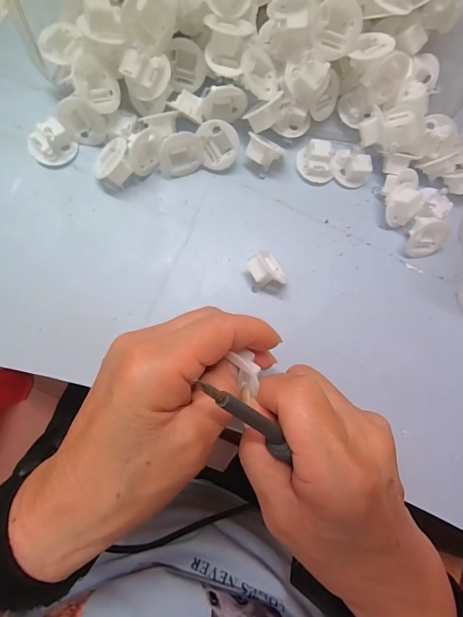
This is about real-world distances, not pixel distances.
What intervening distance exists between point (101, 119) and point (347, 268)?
21.0 cm

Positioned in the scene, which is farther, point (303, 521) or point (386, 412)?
point (386, 412)

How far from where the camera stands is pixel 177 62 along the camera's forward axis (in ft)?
0.831

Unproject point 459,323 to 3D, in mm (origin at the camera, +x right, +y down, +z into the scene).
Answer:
(177, 12, 258)

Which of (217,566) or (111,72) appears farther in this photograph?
(217,566)

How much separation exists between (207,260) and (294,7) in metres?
0.170

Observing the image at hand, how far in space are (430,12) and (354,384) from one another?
0.269 meters

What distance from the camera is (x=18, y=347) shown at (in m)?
0.231

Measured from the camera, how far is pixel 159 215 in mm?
251

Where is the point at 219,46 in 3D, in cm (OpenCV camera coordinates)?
(-0.8, -17.9, 22.9)

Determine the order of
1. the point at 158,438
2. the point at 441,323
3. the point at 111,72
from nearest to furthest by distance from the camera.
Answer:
the point at 158,438
the point at 111,72
the point at 441,323

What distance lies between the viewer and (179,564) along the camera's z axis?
26.2cm

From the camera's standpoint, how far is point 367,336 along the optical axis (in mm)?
252

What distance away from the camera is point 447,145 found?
0.249m

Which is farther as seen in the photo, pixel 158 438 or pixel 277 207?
pixel 277 207

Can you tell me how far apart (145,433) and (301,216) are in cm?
19.7

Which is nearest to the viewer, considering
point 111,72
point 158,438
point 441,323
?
point 158,438

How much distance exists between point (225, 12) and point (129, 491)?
28.8 centimetres

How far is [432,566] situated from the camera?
0.543 feet

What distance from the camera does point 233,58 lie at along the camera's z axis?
0.763ft

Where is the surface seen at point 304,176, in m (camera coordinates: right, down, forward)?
(0.058, -0.105, 0.265)

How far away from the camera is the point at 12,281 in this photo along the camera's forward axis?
0.236 metres
